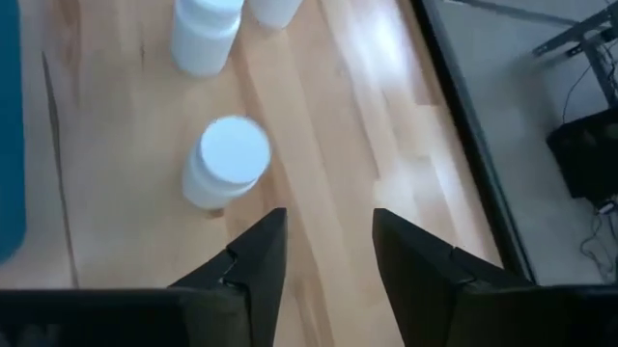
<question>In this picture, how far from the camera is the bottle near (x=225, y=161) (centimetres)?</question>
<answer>15.4</answer>
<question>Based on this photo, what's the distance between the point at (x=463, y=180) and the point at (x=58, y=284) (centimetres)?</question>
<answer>34.9</answer>
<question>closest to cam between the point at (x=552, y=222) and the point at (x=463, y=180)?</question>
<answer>point at (x=463, y=180)</answer>
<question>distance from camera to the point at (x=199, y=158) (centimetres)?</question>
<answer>15.5</answer>
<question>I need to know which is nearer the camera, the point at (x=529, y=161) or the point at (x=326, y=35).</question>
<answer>point at (x=326, y=35)</answer>
